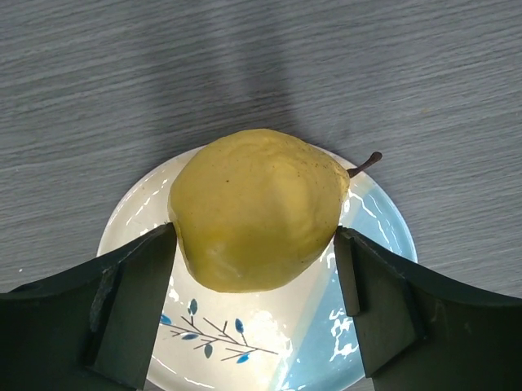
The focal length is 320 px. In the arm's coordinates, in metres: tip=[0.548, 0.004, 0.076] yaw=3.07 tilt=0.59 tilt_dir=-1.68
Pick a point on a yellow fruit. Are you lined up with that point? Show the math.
Yellow fruit: pixel (257, 204)
Going straight down, the gripper lands at: (256, 233)
Error right in the image ≈ 0.000 m
Error up in the image ≈ 0.021 m
Image right, in the arm's axes = (cos(yaw), sin(yaw)) = (cos(3.07), sin(3.07)) = (-0.997, 0.072)
Image up, in the arm's axes = (-sin(yaw), cos(yaw)) = (-0.072, -0.997)
Move = error right × image right + error up × image up = 0.000 × (-0.997, 0.072) + 0.021 × (-0.072, -0.997) = (-0.002, -0.021) m
Target = tip + move = (0.548, 0.004) + (-0.002, -0.021) = (0.546, -0.017) m
Distance to move = √((-0.002)² + (-0.021)²) = 0.021 m
Lined up (within 0.02 m)? 0.021 ≥ 0.02, so no
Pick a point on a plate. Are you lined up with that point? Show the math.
Plate: pixel (325, 340)
Going straight down, the gripper lands at: (256, 233)
Error right in the image ≈ 0.051 m
Error up in the image ≈ -0.106 m
Image right, in the arm's axes = (cos(yaw), sin(yaw)) = (cos(3.07), sin(3.07)) = (-0.997, 0.072)
Image up, in the arm's axes = (-sin(yaw), cos(yaw)) = (-0.072, -0.997)
Move = error right × image right + error up × image up = 0.051 × (-0.997, 0.072) + (-0.106) × (-0.072, -0.997) = (-0.043, 0.109) m
Target = tip + move = (0.548, 0.004) + (-0.043, 0.109) = (0.505, 0.113) m
Distance to move = √((-0.043)² + 0.109²) = 0.117 m
Lined up (within 0.02 m)? 0.117 ≥ 0.02, so no
